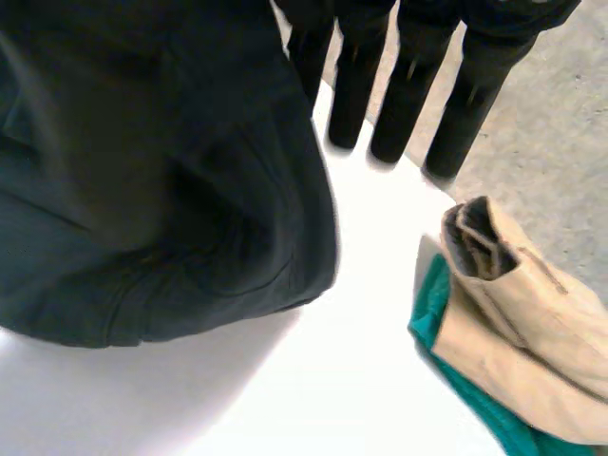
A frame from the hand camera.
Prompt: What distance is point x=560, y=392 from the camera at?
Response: Point x=560, y=392 appears at a camera distance of 24.3cm.

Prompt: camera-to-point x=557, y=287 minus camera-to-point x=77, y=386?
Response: Point x=557, y=287 is farther from the camera than point x=77, y=386 by 8.6cm.

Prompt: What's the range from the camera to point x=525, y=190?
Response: Point x=525, y=190 sits 61.4cm from the camera.

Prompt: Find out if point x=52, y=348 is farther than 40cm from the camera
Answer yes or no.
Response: No

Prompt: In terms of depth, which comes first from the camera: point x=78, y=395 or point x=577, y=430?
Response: For point x=78, y=395 versus point x=577, y=430, closer to the camera is point x=78, y=395.

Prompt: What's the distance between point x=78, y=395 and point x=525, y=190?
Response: From point x=78, y=395 to point x=525, y=190 it is 66.6cm.

